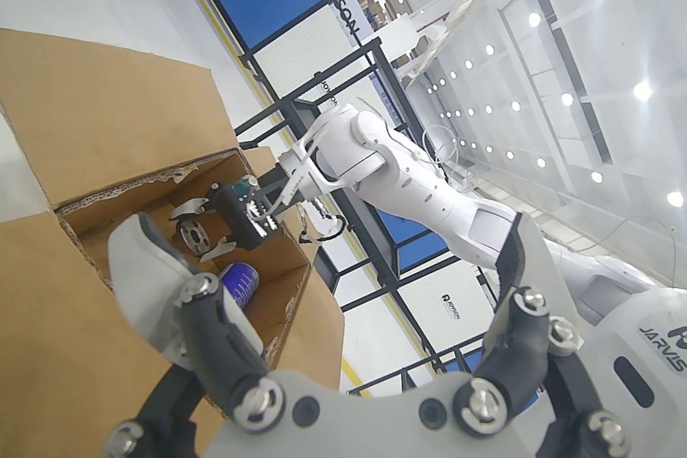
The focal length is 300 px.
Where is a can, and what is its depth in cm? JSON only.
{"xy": [240, 278], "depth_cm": 46.0}
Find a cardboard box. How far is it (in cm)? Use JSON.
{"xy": [119, 132], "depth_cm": 24.4}
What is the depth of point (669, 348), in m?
0.311
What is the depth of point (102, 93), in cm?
23.4
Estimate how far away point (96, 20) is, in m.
1.331
